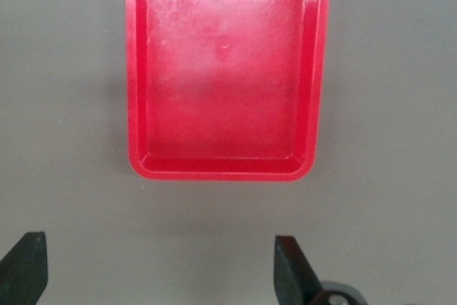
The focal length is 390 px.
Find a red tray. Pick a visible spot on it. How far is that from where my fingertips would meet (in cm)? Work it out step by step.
Where the fingertips would meet: pixel (164, 243), depth ≈ 16.4 cm
Red tray: pixel (222, 55), depth ≈ 54.9 cm
Forward = object depth - fingertip depth = 54.9 - 16.4 = 38.5 cm
Right of the fingertips ≈ 5.7 cm
Down from the fingertips ≈ -12.5 cm
Straight-line distance = √(forward² + right² + down²) = √(38.5² + 5.7² + (-12.5)²) = 40.9 cm
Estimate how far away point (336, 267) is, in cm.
62.6
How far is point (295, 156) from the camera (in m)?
0.57
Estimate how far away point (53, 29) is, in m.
0.54
